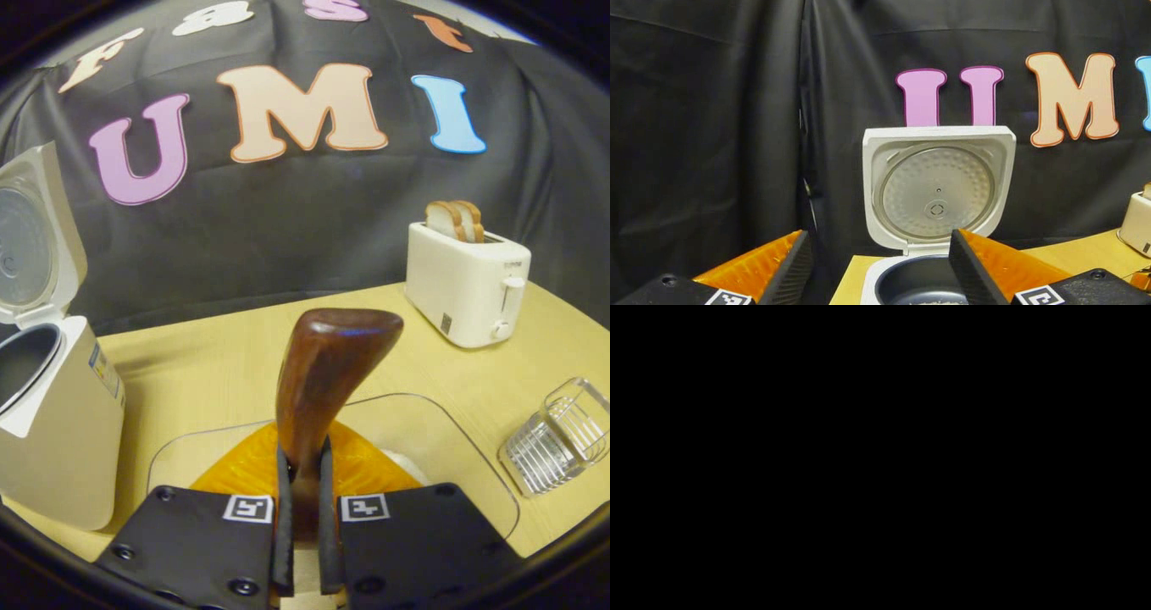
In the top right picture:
Query: Depth estimate for the spot at pixel <729, 37>, please.
Result: approx. 47.6 centimeters
Query: Depth estimate for the spot at pixel <911, 264>, please.
Result: approx. 41.6 centimeters
Query: Depth estimate for the dark inner pot at <926, 297>, please.
Result: approx. 42.6 centimeters
Query: Depth estimate for the spot at pixel <698, 14>, please.
Result: approx. 37.2 centimeters
Query: Depth estimate for the spot at pixel <651, 57>, please.
Result: approx. 29.6 centimeters
Query: Depth estimate for the spot at pixel <1055, 75>, please.
Result: approx. 62.7 centimeters
Query: The spot at pixel <1055, 75> is how far from the dark inner pot at <926, 297>?
Result: approx. 69.8 centimeters
Query: How far is the spot at pixel <677, 270> from me, looking through this camera?
Result: approx. 35.5 centimeters
